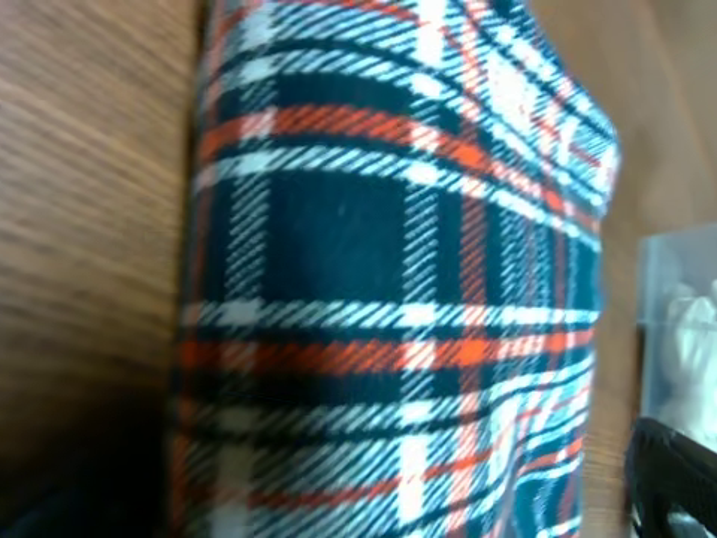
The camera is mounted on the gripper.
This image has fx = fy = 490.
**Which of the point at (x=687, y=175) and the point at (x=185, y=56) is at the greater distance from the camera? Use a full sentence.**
As for the point at (x=687, y=175) and the point at (x=185, y=56), the farther away is the point at (x=687, y=175).

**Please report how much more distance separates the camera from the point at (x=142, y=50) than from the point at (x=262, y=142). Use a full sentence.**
Along the optical axis, the point at (x=142, y=50) is offset behind the point at (x=262, y=142) by 29 millimeters.

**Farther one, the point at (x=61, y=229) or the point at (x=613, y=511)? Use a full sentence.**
Between the point at (x=61, y=229) and the point at (x=613, y=511), the object deeper in the scene is the point at (x=613, y=511).

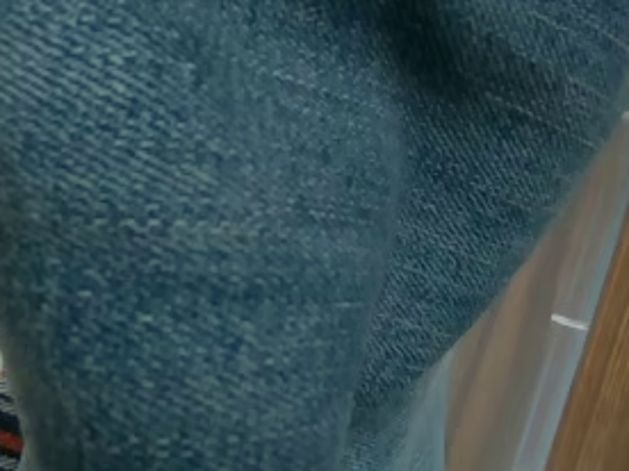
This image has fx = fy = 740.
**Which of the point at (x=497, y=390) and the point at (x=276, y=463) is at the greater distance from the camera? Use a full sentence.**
As for the point at (x=497, y=390) and the point at (x=276, y=463), the farther away is the point at (x=497, y=390).

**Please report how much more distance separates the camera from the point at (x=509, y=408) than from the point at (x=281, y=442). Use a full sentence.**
Along the optical axis, the point at (x=509, y=408) is offset behind the point at (x=281, y=442) by 264 millimeters.

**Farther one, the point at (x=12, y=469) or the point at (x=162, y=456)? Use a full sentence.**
Between the point at (x=12, y=469) and the point at (x=162, y=456), the object deeper in the scene is the point at (x=12, y=469).

